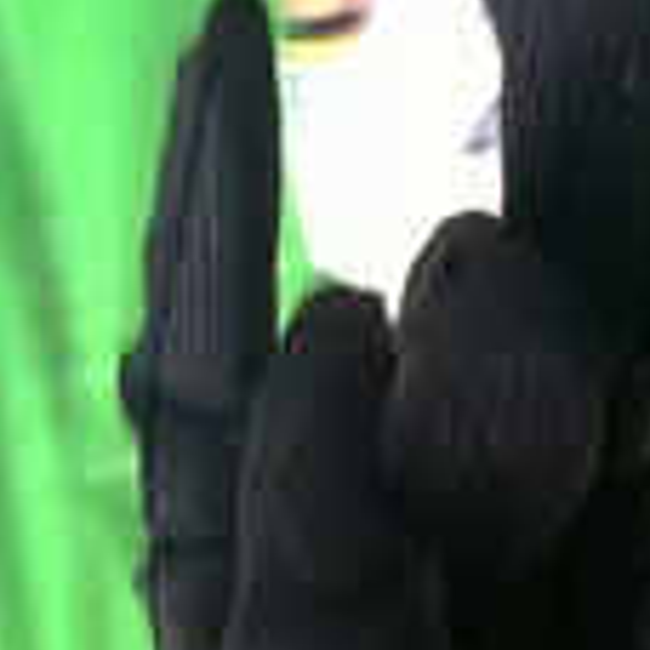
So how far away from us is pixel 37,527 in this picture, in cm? approximately 137.2 cm
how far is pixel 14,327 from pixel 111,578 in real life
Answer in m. approximately 0.354 m
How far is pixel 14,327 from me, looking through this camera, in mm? approximately 1290 mm
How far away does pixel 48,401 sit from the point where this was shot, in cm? approximately 132.5 cm
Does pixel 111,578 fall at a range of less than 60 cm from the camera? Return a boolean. false
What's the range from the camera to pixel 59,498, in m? approximately 1.368 m
